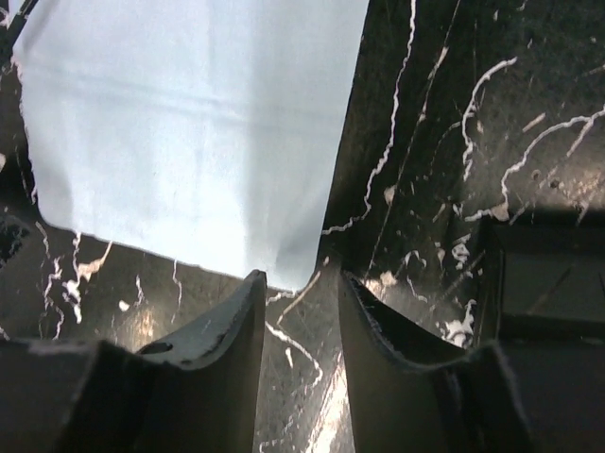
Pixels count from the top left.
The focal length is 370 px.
From where this photo was taken, how far away is the black case at (549, 282)? Use a full sentence.
=> The picture puts the black case at (549, 282) at a depth of 11.0cm.
Tell me the distance between the cloth at (190, 131) and the black case at (549, 282). Use a full sentence.
=> Between the cloth at (190, 131) and the black case at (549, 282), the distance is 13.7cm.
Please determine whether the cloth at (190, 131) is closer to the camera than point (35, 280). Answer yes or no.
=> Yes.
Need to know the nearer one: point (444, 390) or point (396, 248). Use a full sentence.
=> From the camera's viewpoint, the closer of point (444, 390) and point (396, 248) is point (444, 390).
Depth estimate for point (525, 183), please. Use a full sentence.
=> The camera sees point (525, 183) at a depth of 12.7cm.
Is point (413, 383) in excess of 10cm from the lens? Answer yes or no.
=> No.
I'd like the distance from the camera to point (390, 279). Use a full sentence.
=> Point (390, 279) appears at a camera distance of 15.2cm.
Point (444, 390) is how far from point (525, 183)? Use a full sentence.
=> The vector from point (525, 183) to point (444, 390) has a length of 10.8cm.
